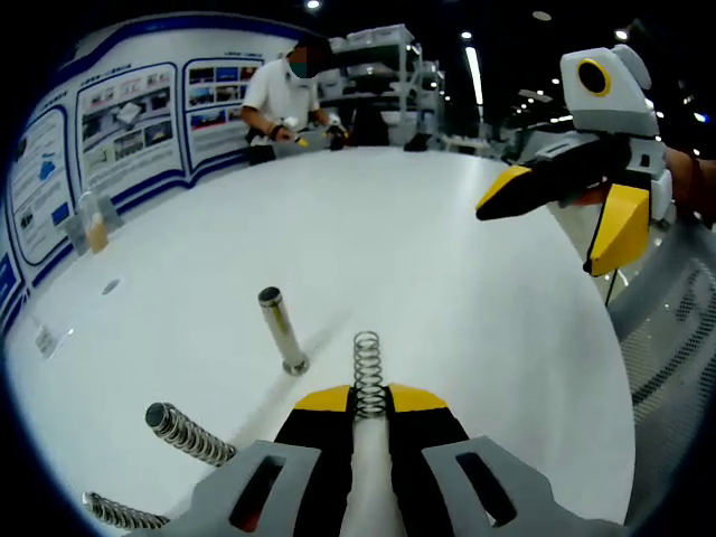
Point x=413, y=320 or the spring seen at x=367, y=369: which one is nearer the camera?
The spring seen at x=367, y=369.
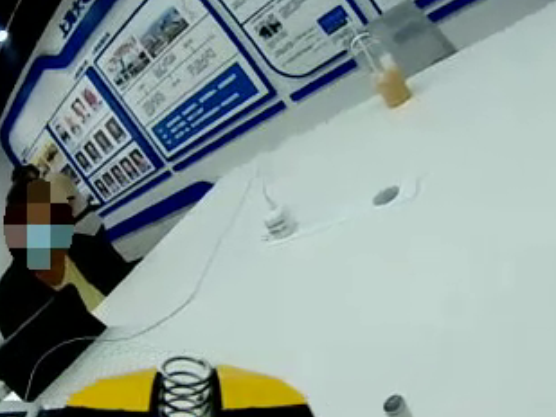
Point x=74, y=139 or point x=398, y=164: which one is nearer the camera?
Point x=398, y=164.
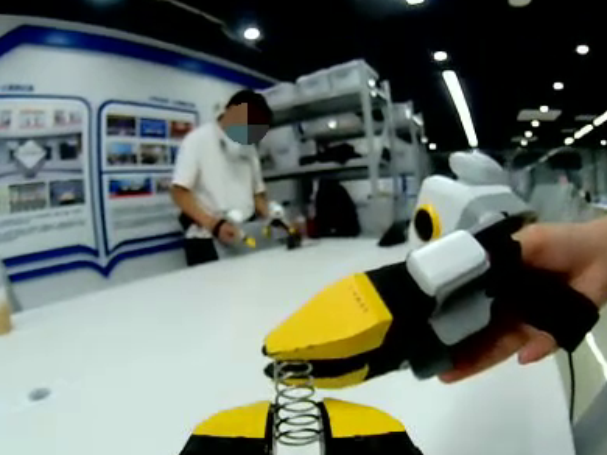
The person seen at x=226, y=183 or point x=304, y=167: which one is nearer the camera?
The person seen at x=226, y=183.
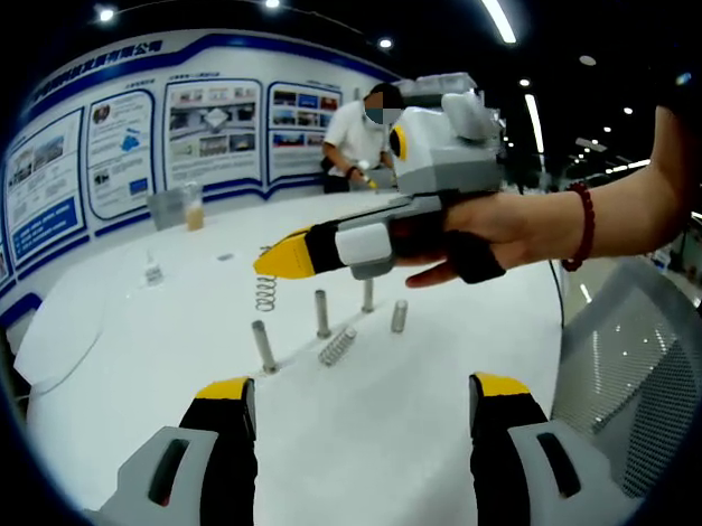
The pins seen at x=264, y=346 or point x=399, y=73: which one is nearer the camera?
The pins seen at x=264, y=346.
